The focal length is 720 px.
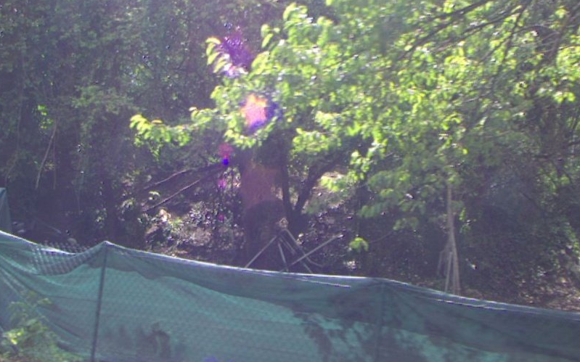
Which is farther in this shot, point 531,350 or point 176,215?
point 176,215

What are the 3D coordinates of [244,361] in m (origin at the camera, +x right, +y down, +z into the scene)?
(-0.40, 1.53, 6.18)

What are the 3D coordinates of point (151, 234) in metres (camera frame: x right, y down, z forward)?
(-3.18, 1.18, 16.08)

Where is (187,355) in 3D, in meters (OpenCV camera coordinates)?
(-0.96, 1.57, 6.53)

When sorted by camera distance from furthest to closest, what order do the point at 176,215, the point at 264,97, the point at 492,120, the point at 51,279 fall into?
the point at 176,215 → the point at 492,120 → the point at 51,279 → the point at 264,97

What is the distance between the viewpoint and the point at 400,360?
5.36m

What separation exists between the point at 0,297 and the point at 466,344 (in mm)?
4937

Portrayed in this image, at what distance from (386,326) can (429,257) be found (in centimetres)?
1163

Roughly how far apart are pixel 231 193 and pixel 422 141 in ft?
37.0

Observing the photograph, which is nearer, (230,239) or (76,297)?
(76,297)

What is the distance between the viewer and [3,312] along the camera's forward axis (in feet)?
24.2

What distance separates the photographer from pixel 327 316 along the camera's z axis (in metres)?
5.69

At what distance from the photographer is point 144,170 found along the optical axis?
20.4 m

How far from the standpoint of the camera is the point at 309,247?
56.2ft

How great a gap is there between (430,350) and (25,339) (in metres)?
3.76

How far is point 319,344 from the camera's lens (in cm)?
587

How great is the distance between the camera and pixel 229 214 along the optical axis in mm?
18409

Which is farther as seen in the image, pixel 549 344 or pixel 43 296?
pixel 43 296

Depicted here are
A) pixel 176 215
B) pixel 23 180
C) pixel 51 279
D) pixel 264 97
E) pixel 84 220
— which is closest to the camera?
pixel 264 97

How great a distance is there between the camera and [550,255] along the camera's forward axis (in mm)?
17283

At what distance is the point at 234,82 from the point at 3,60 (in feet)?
23.3

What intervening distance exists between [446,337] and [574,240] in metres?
13.8

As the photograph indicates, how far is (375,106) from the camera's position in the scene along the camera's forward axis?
23.5 ft
